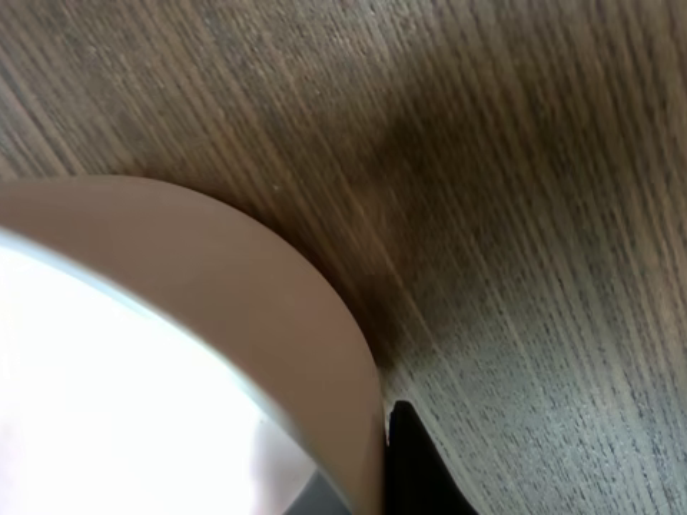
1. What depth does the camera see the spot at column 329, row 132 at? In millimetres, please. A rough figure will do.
Close to 86 millimetres.
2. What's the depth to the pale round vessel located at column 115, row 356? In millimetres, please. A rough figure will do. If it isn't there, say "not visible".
Around 112 millimetres.
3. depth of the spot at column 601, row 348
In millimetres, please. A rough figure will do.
Its depth is about 91 millimetres.
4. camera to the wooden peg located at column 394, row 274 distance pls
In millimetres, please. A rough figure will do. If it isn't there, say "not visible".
not visible
